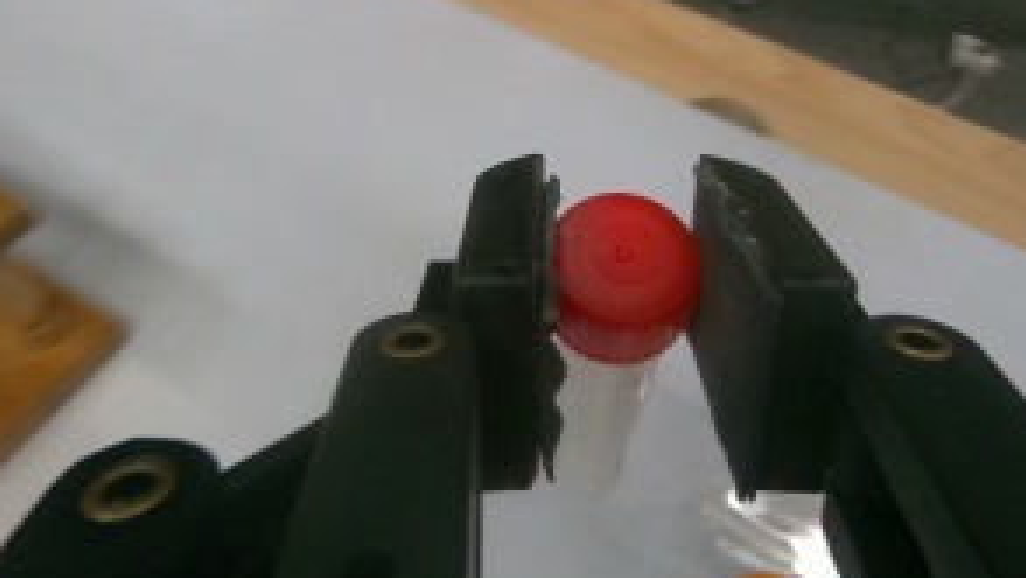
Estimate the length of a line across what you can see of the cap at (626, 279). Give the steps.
Real span ≈ 2.0 cm
Opposite edges: (626, 194), (626, 362)
Apparent span = 362 − 194 = 168 px
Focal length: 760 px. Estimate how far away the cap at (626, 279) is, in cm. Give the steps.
Distance = focal length × real span ÷ apparent span = 760 × 2.0 ÷ 168 = 9.0 cm
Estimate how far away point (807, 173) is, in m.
0.369
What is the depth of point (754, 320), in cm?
7.2
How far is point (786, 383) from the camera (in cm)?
7.1
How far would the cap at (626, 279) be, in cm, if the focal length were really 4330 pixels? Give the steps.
Distance = focal length × real span ÷ apparent span = 4330 × 2.0 ÷ 168 = 51.5 cm
